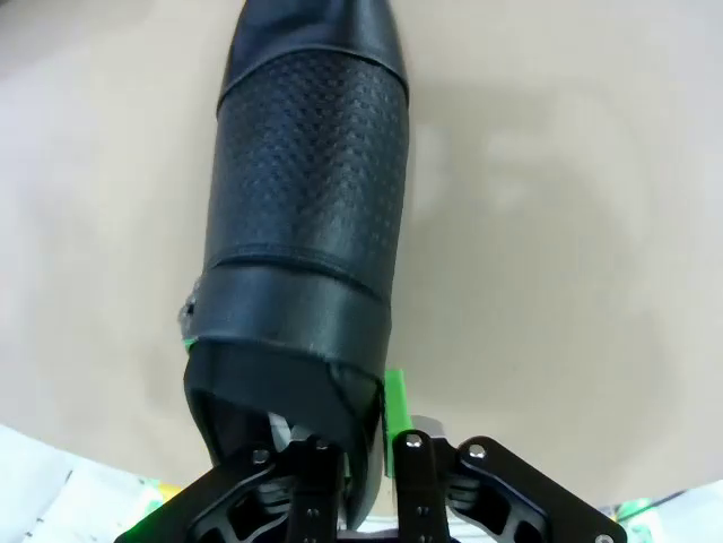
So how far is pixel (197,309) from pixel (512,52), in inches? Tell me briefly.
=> The distance is about 6.6 in.
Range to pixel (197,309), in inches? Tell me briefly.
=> Estimated at 4.5 in.
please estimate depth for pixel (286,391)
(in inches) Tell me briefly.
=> Pixel (286,391) sits about 4.0 in away.
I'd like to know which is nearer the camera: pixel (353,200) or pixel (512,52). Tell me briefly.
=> Pixel (353,200) is nearer the lens.
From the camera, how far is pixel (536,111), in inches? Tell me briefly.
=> Its depth is about 6.5 in.
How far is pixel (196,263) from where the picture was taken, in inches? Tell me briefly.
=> Approximately 8.3 in.
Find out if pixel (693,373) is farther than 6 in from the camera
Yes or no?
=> yes
